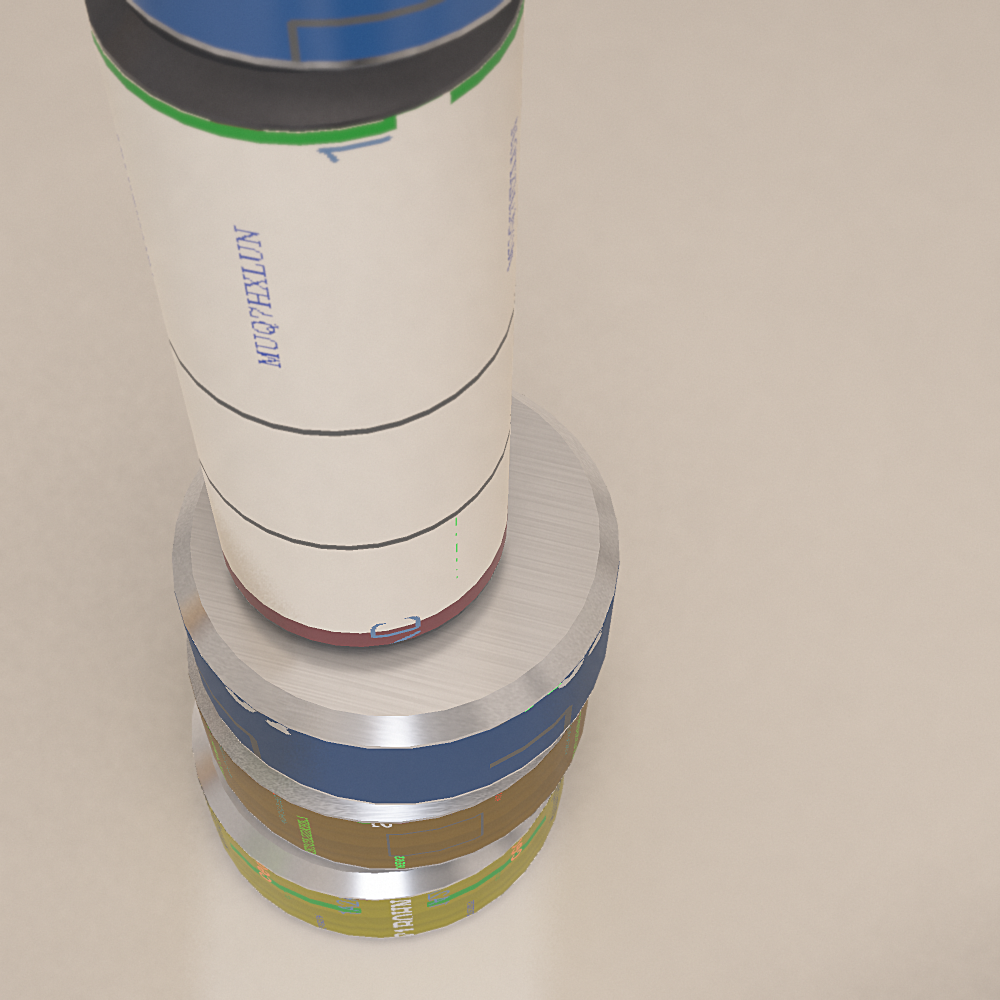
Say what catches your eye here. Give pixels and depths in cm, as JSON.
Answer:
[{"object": "can", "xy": [336, 311], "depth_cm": 20.8}]

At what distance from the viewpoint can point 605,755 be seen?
39.4 centimetres

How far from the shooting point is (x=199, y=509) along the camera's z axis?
307 millimetres

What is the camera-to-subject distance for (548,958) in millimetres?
367

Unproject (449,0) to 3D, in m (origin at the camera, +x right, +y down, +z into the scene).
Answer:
(-0.005, -0.053, 0.172)

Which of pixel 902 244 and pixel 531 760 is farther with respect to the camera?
pixel 902 244

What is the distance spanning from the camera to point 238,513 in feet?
0.86

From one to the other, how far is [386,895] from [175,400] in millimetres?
169

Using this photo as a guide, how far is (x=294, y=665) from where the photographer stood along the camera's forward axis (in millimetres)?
289

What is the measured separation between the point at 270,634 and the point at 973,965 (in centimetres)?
18.6

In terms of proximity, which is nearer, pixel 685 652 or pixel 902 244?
pixel 685 652

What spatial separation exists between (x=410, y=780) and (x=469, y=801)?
2.3 centimetres

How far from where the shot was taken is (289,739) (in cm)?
29.2

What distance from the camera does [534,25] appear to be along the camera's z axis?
1.756ft

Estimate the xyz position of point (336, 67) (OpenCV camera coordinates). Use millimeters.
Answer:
(-18, -47, 174)

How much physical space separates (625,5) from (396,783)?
0.33 meters

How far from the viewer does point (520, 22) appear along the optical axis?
19.5cm

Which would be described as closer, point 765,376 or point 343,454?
point 343,454
